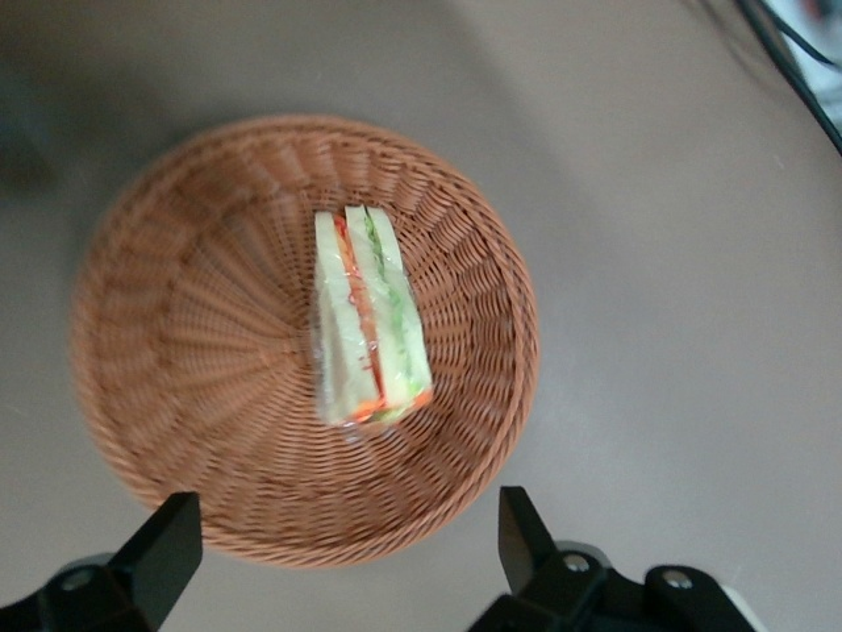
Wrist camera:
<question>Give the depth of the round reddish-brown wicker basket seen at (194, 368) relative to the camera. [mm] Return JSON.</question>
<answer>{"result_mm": 357}</answer>
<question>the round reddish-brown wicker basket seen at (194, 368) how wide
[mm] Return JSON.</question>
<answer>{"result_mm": 292}</answer>
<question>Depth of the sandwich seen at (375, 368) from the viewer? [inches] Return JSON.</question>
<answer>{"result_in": 10.2}</answer>
